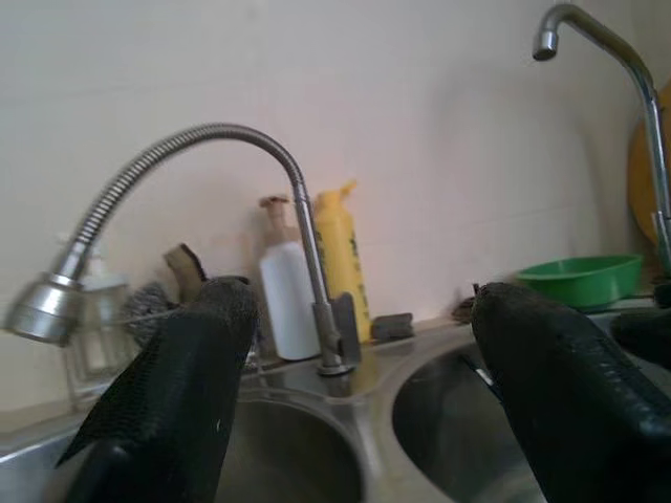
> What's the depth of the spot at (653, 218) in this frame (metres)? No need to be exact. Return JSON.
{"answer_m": 0.53}
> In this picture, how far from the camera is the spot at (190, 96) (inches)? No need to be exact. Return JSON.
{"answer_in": 21}
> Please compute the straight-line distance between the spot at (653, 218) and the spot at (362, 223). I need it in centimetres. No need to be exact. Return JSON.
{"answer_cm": 36}
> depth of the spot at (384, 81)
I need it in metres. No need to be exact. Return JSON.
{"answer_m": 0.57}
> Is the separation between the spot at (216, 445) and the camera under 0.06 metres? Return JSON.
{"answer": false}
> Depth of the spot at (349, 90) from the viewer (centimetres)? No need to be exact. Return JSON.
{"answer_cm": 56}
